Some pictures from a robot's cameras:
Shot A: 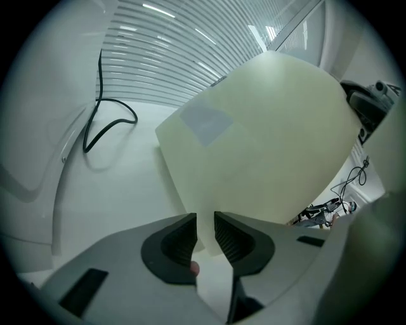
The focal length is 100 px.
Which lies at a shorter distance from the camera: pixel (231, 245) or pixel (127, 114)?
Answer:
Should be pixel (231, 245).
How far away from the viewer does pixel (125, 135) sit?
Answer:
About 17.5 cm from the camera.
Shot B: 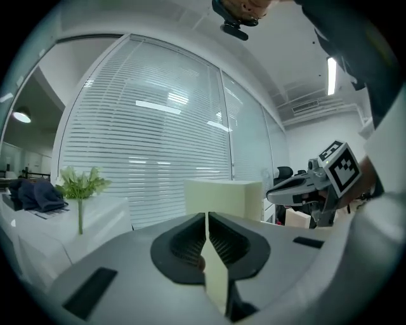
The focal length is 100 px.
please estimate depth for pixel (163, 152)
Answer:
49.7 cm, roughly.
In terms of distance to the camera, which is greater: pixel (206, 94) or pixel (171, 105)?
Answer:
Pixel (206, 94) is further.
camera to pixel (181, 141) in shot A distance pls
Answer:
Pixel (181, 141) in shot A sits about 14.6 cm away.
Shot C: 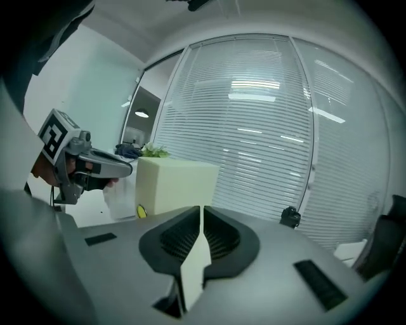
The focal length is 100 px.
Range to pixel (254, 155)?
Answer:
46.6 cm.
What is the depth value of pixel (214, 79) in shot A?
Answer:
Maybe 37.3 cm.
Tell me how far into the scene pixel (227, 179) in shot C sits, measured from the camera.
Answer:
I'd estimate 51.4 cm.
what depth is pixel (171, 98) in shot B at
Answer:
About 55.0 cm.
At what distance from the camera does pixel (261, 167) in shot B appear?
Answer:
I'd estimate 112.5 cm.
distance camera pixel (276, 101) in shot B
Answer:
Its depth is about 231.0 cm.
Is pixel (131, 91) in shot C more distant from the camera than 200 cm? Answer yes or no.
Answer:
No
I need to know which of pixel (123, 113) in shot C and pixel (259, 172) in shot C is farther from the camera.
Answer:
That would be pixel (123, 113) in shot C.
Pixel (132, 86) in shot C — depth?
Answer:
104.2 cm or so.
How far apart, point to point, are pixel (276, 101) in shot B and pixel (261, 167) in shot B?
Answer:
Around 284.9 cm, point to point.
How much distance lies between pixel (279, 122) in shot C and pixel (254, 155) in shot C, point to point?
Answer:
It's about 23.2 cm.
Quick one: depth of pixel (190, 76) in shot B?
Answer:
Looks like 65.8 cm.
